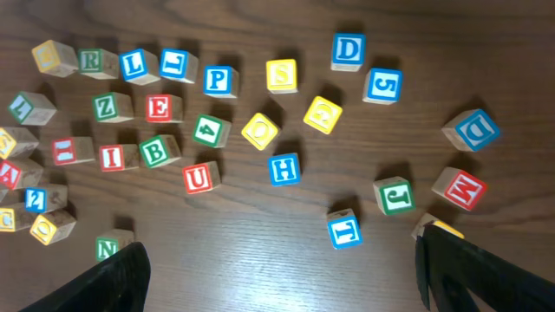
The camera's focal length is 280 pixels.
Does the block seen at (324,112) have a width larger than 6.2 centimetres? Nope.
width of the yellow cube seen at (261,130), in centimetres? Roughly 3 centimetres.
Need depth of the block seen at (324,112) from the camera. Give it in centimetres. Roughly 29 centimetres.
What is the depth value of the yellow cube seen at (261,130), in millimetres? Roughly 298 millimetres.
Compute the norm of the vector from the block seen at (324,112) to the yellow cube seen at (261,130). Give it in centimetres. Roughly 7 centimetres.
